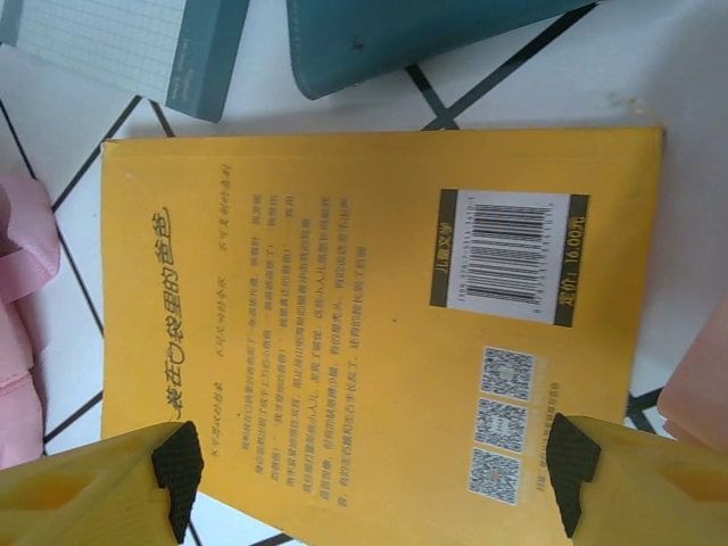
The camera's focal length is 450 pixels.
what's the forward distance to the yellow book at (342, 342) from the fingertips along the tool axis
The yellow book at (342, 342): 6 cm.

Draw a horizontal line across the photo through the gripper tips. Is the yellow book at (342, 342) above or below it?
The yellow book at (342, 342) appears above the gripper tips in the photo.

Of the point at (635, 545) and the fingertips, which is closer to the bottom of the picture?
The point at (635, 545) is nearer the bottom of the picture than the fingertips.

